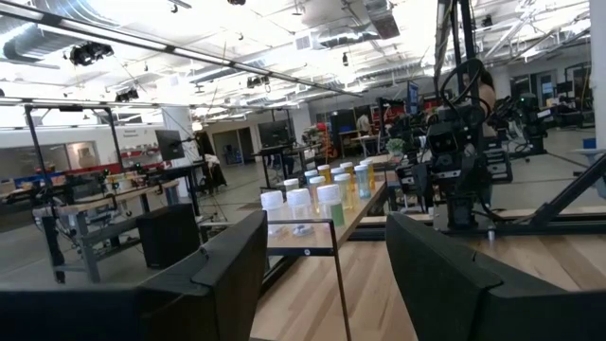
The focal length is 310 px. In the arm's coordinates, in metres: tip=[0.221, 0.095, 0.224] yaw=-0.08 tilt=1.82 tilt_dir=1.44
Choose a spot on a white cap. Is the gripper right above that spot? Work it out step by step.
White cap: pixel (272, 202)
Spot straight below the gripper: below the image
Error right in the image ≈ -0.065 m
Error up in the image ≈ 0.325 m
Image right, in the arm's axes = (cos(yaw), sin(yaw)) = (cos(-0.08), sin(-0.08)) = (0.997, -0.080)
Image up, in the arm's axes = (-sin(yaw), cos(yaw)) = (0.080, 0.997)
Move = error right * image right + error up * image up = -0.065 * (0.997, -0.080) + 0.325 * (0.080, 0.997) = (-0.039, 0.329) m
New position = tip + move = (0.221, 0.095) + (-0.039, 0.329) = (0.182, 0.424) m
Length of the move = sqrt((-0.039)^2 + 0.329^2) = 0.331 m
Lined up (within 0.02 m)? 0.331 >= 0.02, so no
